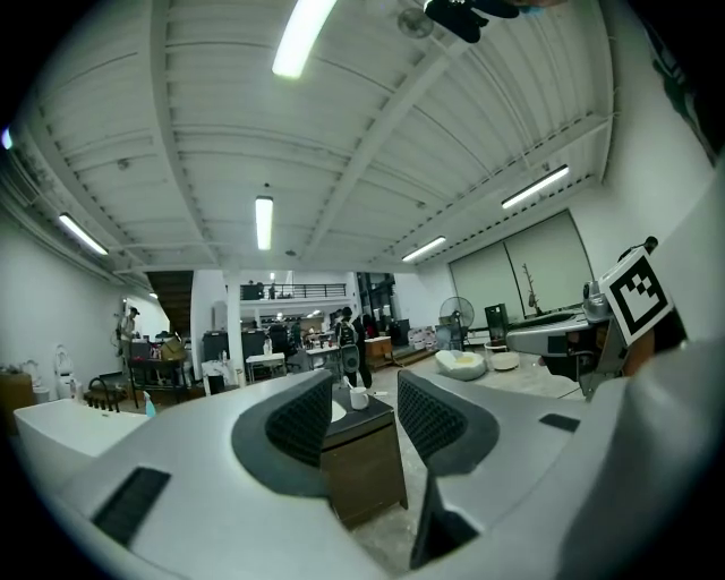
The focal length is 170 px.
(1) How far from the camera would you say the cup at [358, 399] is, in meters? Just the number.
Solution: 0.73
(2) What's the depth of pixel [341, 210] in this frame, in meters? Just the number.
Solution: 2.46
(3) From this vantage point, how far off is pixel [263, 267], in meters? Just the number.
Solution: 3.45
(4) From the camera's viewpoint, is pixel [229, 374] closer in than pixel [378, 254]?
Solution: yes
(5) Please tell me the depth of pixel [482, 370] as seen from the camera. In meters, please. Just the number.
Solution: 2.26
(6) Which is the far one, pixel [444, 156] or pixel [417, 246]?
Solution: pixel [417, 246]
